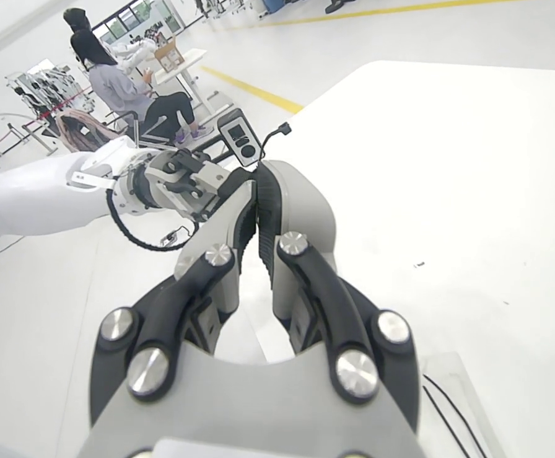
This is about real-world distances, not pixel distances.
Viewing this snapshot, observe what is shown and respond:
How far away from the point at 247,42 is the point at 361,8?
6.316ft

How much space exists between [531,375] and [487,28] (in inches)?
90.70

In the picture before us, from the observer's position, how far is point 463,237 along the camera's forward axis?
346 millimetres

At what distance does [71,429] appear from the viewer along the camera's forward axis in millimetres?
1272

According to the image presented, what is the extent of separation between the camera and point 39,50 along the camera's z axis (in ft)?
13.785

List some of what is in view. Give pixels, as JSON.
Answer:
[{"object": "zip tie", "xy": [281, 129]}]

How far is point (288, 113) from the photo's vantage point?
210.8 centimetres

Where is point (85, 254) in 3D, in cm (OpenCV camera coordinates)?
(-155.0, 18.7, 217.9)

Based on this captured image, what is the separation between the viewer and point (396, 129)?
491 millimetres

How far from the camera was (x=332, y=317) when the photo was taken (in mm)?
73

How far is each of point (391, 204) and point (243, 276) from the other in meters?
0.247

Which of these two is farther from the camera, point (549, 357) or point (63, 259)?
point (63, 259)

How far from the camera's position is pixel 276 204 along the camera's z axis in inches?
4.00

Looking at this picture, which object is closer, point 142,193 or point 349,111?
point 142,193

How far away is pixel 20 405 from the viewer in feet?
4.889

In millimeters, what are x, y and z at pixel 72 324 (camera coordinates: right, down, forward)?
(-1228, 547, 1694)

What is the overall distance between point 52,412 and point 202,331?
71.77 inches

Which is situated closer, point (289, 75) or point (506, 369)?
point (506, 369)
